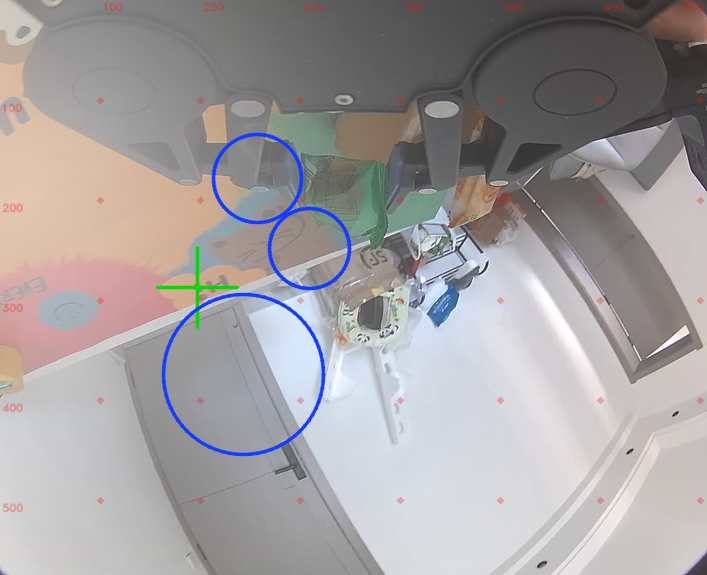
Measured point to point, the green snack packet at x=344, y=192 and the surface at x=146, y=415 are 196.1 centimetres apart.
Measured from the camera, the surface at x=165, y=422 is 153.4 centimetres away.
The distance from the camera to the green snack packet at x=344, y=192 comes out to 12.9 centimetres.
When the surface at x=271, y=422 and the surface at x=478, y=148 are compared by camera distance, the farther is the surface at x=271, y=422.
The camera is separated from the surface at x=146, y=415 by 152.8 centimetres.
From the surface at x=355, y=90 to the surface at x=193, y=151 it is 4.7 centimetres.
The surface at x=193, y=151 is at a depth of 7.6 centimetres.
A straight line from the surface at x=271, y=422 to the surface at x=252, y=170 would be 178.0 centimetres long.
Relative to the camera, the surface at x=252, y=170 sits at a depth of 8.5 centimetres.
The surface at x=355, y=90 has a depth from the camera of 5.3 centimetres.
